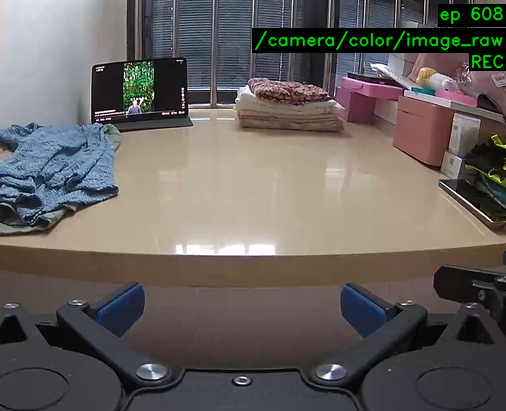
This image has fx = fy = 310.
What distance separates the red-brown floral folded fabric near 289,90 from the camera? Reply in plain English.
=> It's roughly 71.7 cm from the lens.
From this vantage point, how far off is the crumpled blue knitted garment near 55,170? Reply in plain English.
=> Approximately 42.4 cm.
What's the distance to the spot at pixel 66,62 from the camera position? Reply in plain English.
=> 64.8 cm from the camera.
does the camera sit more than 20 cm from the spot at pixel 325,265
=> yep
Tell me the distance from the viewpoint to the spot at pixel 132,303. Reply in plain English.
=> Its depth is about 11.9 cm.
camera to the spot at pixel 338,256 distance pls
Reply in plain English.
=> I'd say 29.8 cm.
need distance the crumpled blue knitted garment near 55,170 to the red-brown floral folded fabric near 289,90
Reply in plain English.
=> Approximately 55.5 cm.
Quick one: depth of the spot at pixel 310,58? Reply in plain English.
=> 100.6 cm from the camera.
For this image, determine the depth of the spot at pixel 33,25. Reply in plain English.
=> Depth: 46.0 cm.
